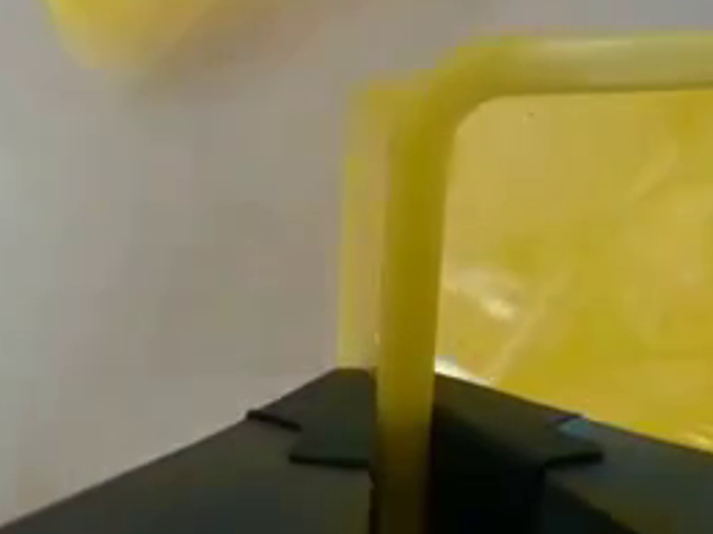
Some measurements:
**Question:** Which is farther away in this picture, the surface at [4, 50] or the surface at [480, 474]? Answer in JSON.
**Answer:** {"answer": "surface at [4, 50]"}

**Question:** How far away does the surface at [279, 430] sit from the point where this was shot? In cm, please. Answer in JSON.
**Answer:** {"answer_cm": 7.5}

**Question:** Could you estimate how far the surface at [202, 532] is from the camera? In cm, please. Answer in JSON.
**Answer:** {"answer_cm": 4.5}

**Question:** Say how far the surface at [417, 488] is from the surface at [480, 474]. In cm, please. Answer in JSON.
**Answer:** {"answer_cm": 1.0}

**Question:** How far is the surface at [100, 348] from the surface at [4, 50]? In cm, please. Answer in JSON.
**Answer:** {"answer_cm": 8.7}

